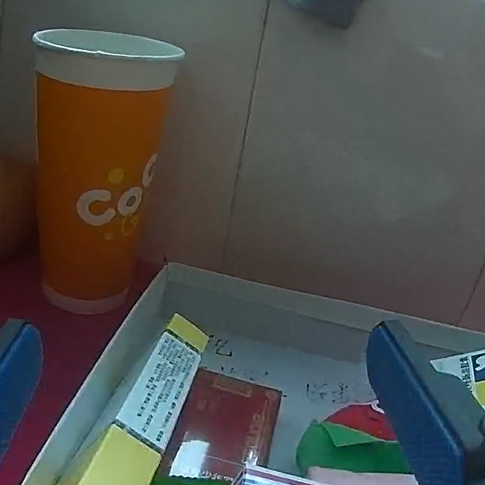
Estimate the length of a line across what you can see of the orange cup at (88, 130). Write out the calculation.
Real size ≈ 17.7 cm
Endpoints: (49, 299), (111, 33)
Apparent size = √((111 - 49)² + (299 - 33)²) = 273 px
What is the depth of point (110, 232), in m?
0.274
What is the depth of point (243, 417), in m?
0.212
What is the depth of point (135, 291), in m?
0.328
